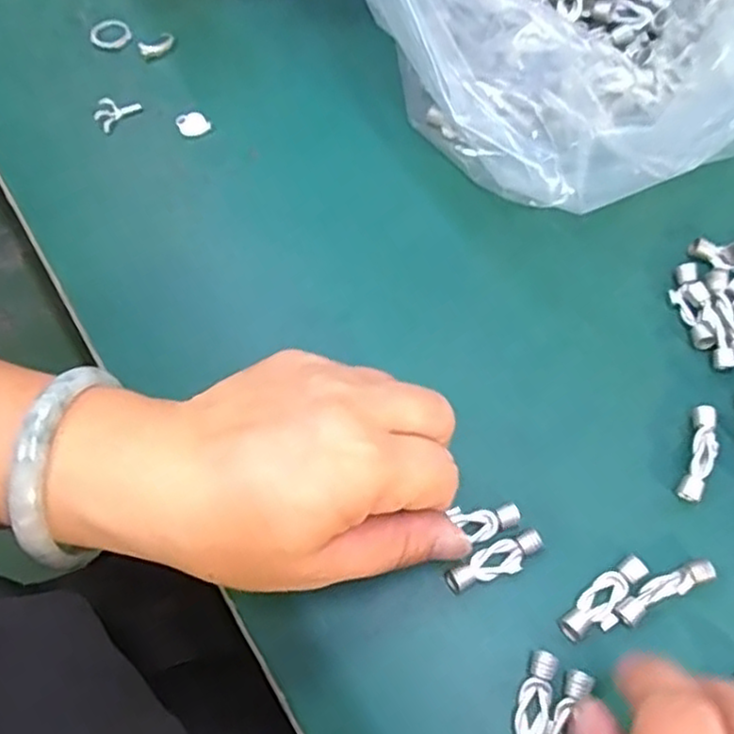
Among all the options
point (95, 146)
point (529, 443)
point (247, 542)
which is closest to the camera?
point (247, 542)

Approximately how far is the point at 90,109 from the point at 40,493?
221mm

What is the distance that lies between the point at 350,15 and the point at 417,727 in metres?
0.339

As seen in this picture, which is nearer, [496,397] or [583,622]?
[583,622]

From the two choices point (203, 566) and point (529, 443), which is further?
point (529, 443)

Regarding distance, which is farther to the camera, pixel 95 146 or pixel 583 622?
pixel 95 146

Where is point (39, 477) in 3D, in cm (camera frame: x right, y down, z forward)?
(-10.0, 3.4, 21.2)

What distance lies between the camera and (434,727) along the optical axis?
24.1 centimetres

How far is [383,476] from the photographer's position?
207 mm

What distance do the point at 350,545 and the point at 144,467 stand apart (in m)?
0.069

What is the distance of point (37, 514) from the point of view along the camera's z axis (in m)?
0.212

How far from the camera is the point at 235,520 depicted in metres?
0.205

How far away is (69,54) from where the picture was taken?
0.369 metres

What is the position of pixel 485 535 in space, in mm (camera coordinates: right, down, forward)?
(45, 63, 260)

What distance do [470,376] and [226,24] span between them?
0.238m

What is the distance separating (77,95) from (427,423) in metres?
0.262

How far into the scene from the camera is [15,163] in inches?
13.65

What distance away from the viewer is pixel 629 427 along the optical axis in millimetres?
280

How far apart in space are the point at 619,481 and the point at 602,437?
0.062 feet

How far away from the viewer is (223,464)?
0.208 meters

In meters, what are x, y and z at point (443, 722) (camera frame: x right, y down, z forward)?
(0.027, 0.124, 0.242)

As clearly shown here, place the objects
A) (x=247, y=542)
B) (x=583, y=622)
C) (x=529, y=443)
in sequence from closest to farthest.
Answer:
(x=247, y=542), (x=583, y=622), (x=529, y=443)

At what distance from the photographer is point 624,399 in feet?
0.936
